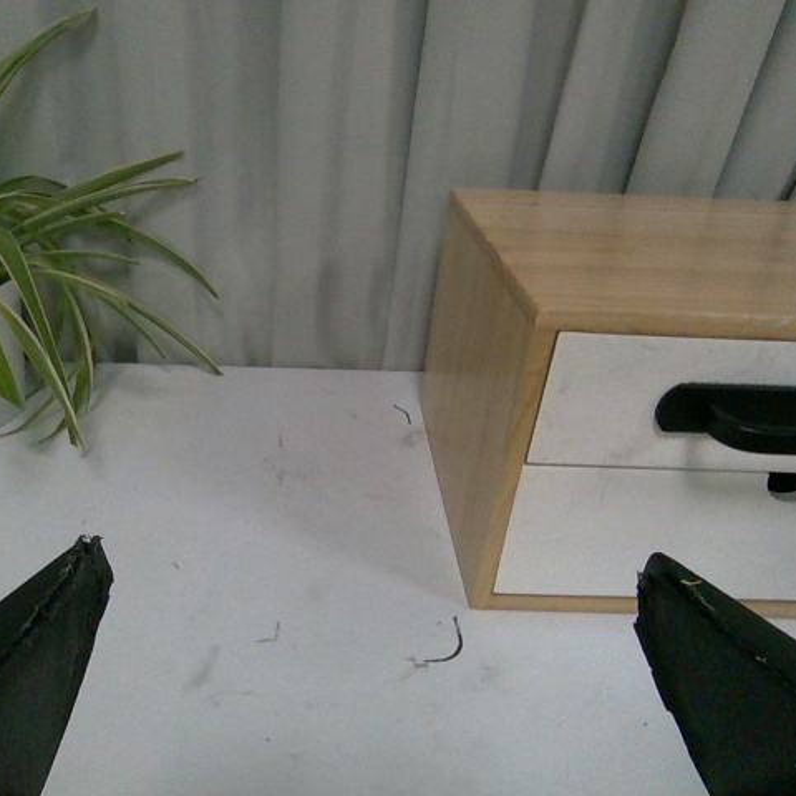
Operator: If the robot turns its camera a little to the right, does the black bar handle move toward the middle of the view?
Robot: yes
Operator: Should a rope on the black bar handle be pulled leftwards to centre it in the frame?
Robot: yes
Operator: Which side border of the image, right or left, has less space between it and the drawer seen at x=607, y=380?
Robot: right
